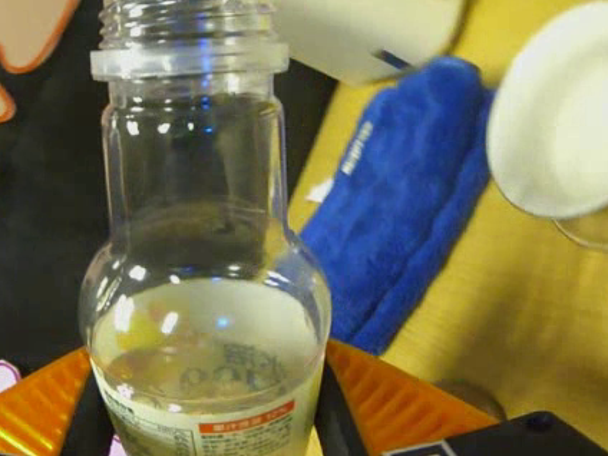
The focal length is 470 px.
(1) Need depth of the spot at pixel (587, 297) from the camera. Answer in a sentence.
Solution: The depth is 14.9cm.
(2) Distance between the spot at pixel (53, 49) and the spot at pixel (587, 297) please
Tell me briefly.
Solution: ~49.4cm
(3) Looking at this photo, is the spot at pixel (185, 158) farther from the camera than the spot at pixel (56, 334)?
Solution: No.
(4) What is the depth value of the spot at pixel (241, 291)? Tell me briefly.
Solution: Estimated at 8.7cm.
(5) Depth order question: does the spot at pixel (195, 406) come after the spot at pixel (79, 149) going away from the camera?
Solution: No.
